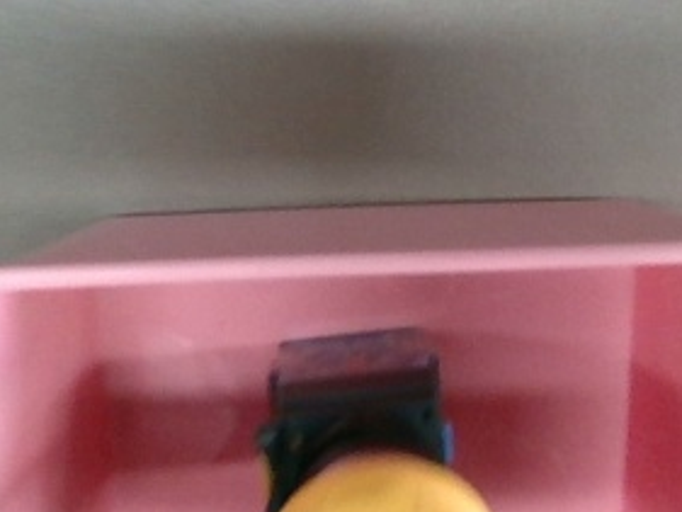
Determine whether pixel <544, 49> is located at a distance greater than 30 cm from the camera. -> nope
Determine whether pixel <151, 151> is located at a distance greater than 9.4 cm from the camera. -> yep
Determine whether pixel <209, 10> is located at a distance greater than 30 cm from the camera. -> nope
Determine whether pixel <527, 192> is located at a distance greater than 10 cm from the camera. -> yep
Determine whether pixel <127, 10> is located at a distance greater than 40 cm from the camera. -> nope
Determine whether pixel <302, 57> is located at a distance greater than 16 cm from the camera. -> yep
